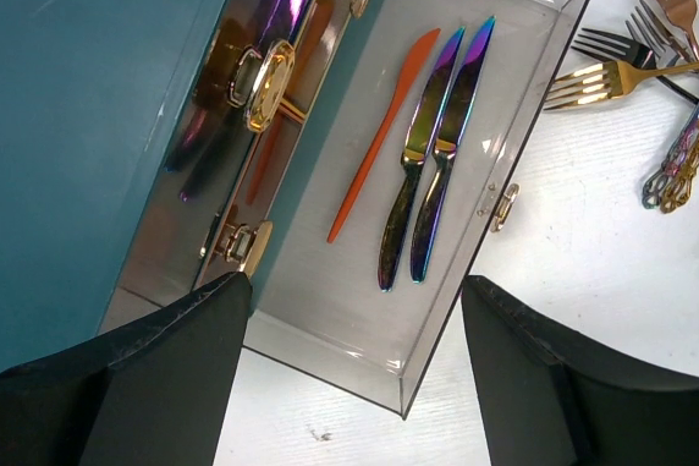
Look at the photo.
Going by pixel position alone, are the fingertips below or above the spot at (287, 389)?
Above
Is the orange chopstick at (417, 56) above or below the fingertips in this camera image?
Above
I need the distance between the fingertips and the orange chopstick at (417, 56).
28.2 centimetres
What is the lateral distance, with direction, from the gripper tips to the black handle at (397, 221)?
2.5 centimetres right
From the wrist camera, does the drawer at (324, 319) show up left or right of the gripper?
Left
